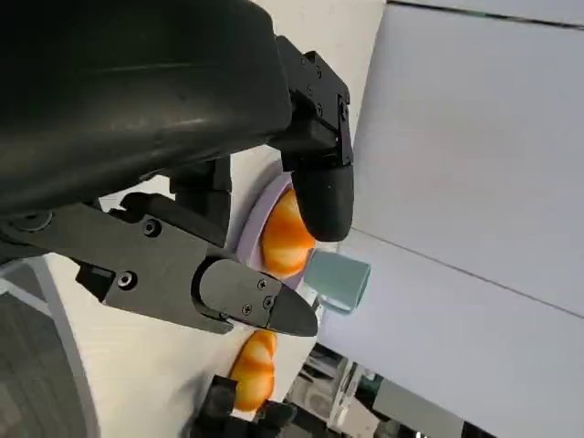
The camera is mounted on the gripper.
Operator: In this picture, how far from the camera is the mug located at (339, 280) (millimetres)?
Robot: 590 millimetres
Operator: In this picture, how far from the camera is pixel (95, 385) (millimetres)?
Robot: 233 millimetres
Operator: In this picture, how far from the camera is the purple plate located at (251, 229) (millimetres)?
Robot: 328 millimetres
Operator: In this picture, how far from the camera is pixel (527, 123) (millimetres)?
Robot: 508 millimetres
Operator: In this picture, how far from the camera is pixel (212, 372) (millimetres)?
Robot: 403 millimetres
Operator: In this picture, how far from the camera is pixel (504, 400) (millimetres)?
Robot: 733 millimetres
